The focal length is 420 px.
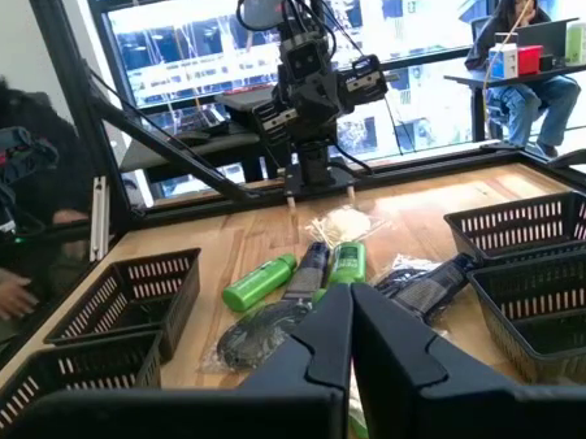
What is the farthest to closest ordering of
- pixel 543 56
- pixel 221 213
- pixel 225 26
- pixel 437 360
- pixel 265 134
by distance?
pixel 225 26 → pixel 543 56 → pixel 221 213 → pixel 265 134 → pixel 437 360

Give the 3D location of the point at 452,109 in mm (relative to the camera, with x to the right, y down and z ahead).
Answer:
(1346, -921, 3482)

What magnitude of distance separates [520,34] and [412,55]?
1.269 metres

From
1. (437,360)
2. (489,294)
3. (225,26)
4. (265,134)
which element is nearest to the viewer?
(437,360)

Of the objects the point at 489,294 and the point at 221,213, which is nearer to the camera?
the point at 489,294

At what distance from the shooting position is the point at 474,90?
95.32 inches

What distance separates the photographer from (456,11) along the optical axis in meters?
3.306

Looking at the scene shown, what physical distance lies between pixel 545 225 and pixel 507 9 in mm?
2648

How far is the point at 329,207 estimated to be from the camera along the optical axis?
0.707 metres

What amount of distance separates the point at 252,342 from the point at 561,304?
0.272 metres

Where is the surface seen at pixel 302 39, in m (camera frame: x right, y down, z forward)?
(0.013, -0.241, 0.568)

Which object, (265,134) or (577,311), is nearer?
(577,311)

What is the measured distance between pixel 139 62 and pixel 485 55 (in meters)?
2.692

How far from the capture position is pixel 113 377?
35.8cm

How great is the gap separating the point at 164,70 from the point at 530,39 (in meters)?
2.742

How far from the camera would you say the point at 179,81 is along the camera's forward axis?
11.816 feet

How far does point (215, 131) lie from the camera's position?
118.9cm

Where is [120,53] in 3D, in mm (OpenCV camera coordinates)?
(-1429, -1373, 3578)

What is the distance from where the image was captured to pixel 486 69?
7.900 ft

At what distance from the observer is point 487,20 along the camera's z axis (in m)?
2.584

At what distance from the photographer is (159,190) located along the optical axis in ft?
3.238

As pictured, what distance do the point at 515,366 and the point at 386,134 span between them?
3.394m

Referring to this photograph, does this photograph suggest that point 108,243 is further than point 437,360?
Yes
